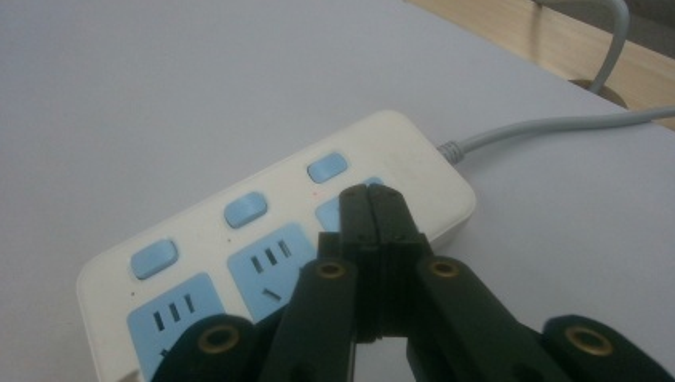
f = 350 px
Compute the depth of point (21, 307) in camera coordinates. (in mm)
166 millimetres

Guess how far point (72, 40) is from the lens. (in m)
0.255 metres

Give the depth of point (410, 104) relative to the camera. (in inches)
8.8 inches

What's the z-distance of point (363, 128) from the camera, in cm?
17.7 centimetres

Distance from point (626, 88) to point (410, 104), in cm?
17.2 centimetres

